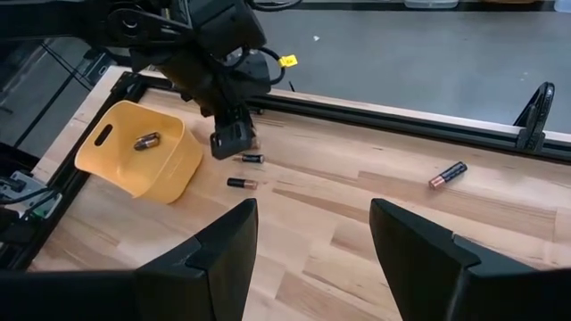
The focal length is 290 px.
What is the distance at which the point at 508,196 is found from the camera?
0.349 metres

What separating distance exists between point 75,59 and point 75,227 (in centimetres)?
266.4

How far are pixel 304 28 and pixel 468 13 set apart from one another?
937 millimetres

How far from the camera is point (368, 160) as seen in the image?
42.3 cm

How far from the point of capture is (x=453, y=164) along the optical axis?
0.385 metres

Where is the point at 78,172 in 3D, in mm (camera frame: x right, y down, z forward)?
(-436, 23, 591)

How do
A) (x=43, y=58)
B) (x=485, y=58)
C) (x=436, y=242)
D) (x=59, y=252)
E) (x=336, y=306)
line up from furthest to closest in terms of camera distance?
(x=43, y=58) → (x=485, y=58) → (x=59, y=252) → (x=336, y=306) → (x=436, y=242)

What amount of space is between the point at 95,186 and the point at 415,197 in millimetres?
587

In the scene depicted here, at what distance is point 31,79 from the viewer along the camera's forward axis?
267.6 centimetres

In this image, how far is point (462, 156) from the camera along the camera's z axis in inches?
15.17

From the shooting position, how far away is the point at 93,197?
564 millimetres

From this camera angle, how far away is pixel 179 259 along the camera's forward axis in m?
0.063

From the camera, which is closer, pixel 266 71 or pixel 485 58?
pixel 266 71

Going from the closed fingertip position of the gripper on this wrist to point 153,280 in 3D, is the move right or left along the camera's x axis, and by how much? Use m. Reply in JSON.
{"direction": "left", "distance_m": 0.030}

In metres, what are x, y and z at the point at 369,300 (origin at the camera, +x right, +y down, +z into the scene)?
(0.094, 0.166, 0.346)

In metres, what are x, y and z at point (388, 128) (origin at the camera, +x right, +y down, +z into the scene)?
(0.145, -0.049, 0.433)

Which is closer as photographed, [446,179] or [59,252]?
[446,179]

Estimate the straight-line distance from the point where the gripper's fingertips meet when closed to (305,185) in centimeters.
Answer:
32.8

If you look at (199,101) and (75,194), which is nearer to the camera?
(199,101)

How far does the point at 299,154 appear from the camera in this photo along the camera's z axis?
0.463m

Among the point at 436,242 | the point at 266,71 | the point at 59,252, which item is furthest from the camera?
the point at 59,252

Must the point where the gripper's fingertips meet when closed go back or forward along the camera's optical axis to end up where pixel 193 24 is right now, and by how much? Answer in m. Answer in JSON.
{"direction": "forward", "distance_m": 0.186}

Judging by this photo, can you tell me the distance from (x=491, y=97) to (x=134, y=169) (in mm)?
1457

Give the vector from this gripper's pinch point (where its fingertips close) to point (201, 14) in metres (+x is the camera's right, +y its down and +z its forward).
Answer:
(-0.103, -0.170, 0.188)

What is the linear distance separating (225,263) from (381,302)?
331 millimetres

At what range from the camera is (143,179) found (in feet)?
1.769
